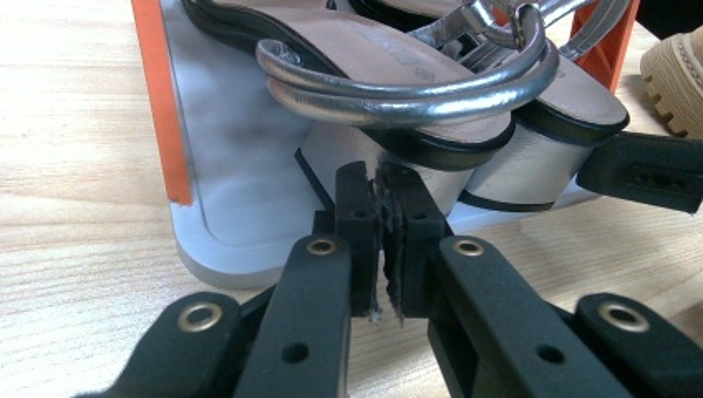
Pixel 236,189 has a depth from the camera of 13.1 cm.
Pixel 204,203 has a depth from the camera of 12.4 cm.
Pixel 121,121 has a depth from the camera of 14.5 cm.
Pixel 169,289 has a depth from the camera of 11.4 cm.
